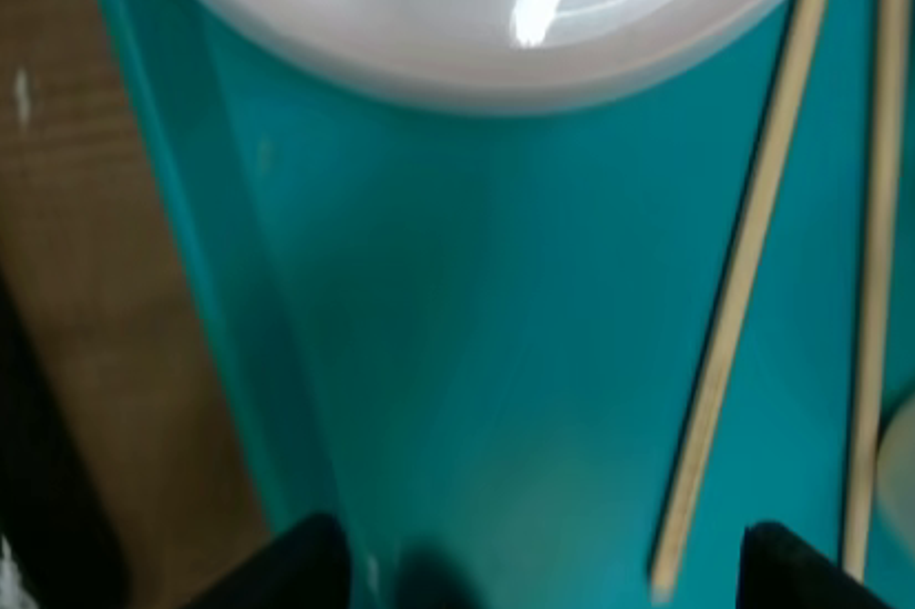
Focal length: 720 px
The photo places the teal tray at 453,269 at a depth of 189 mm.
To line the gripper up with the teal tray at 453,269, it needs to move 24 mm left.
